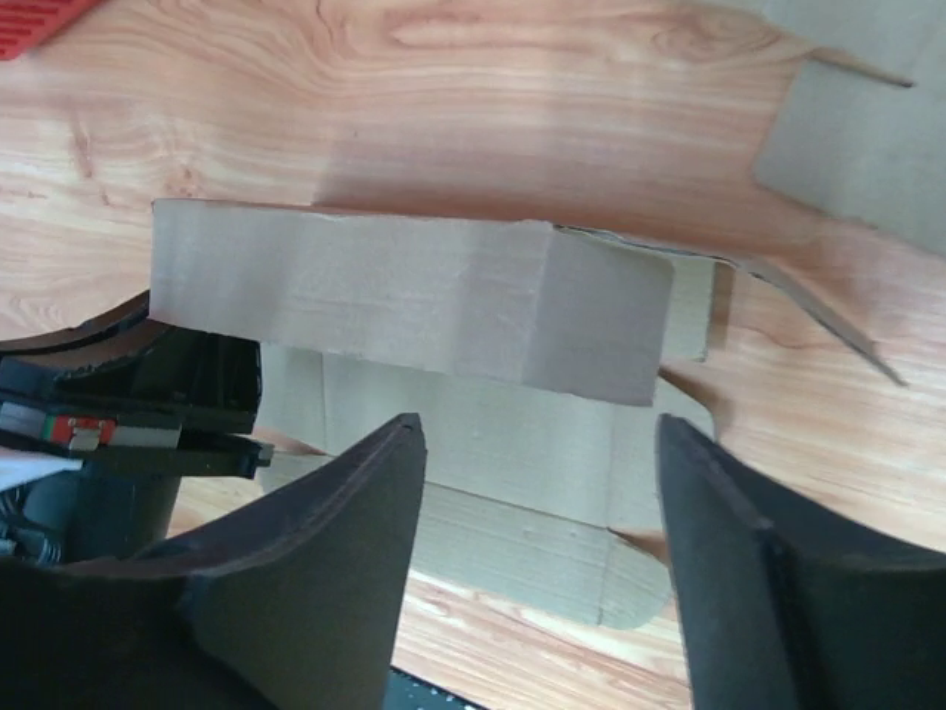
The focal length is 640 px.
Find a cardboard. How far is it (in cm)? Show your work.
Location: (509, 302)
Opposite edges: (394, 363), (418, 217)
Span in pixels = sqrt((418 - 394)^2 + (363 - 217)^2) = 148 px
Actual span: about 4.7 cm
Distance = focal length * actual span / span in pixels = 640 * 4.7 / 148 = 20.3 cm
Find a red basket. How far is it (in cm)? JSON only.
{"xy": [9, 30], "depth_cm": 34.8}
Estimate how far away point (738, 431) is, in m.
0.272
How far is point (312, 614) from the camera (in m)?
0.077
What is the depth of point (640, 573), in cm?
30.7
